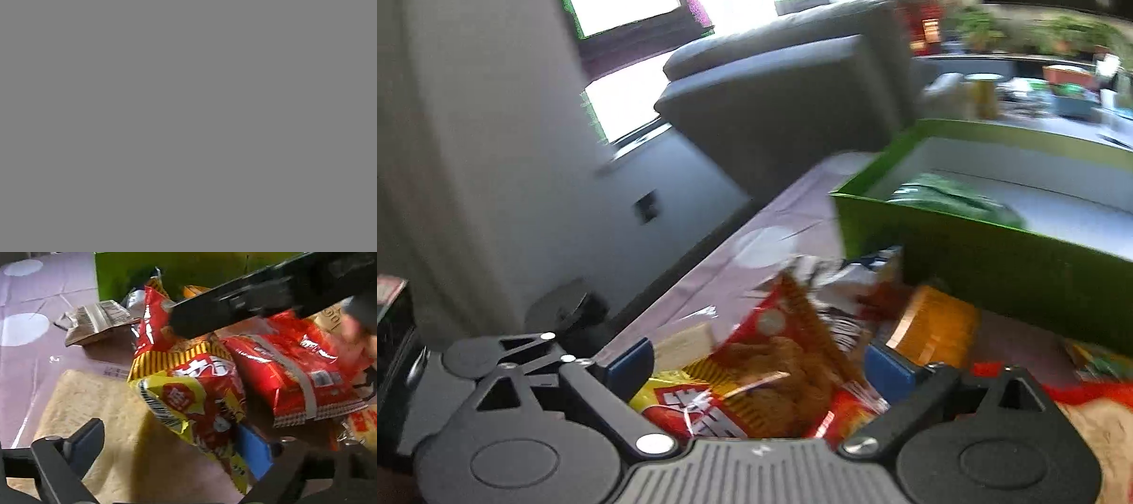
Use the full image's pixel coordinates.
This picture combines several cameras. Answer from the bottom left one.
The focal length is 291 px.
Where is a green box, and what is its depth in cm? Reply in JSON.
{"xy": [191, 267], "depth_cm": 30.2}
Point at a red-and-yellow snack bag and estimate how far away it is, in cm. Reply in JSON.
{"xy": [198, 403], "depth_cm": 13.5}
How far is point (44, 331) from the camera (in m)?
0.280
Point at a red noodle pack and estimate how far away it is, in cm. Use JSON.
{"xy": [295, 372], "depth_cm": 18.3}
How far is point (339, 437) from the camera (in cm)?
17.9
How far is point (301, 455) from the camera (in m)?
0.083
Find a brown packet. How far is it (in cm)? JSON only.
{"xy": [97, 322], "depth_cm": 25.5}
